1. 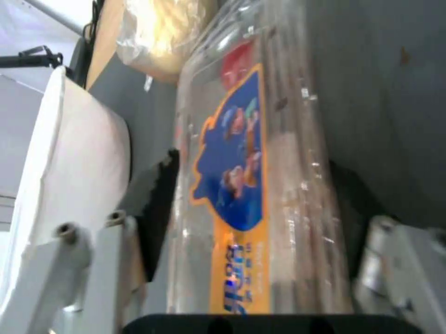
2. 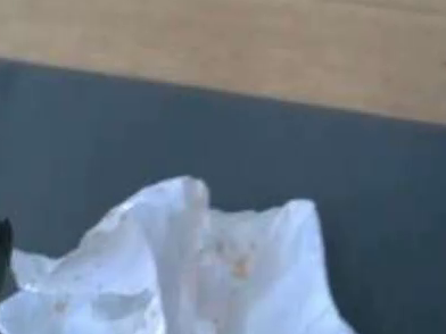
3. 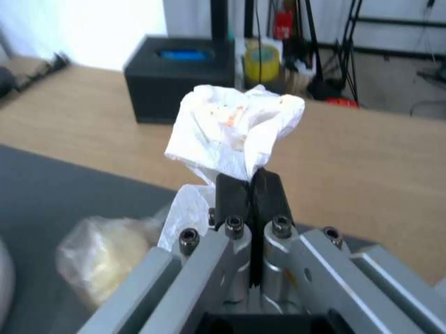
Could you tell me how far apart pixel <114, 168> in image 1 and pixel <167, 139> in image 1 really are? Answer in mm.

89

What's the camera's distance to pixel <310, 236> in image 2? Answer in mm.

144

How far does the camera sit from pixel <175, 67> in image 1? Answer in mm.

220

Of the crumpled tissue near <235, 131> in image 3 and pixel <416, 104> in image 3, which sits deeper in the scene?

pixel <416, 104> in image 3

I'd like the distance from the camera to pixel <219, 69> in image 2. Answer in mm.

208

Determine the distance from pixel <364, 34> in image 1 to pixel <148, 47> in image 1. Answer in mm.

179

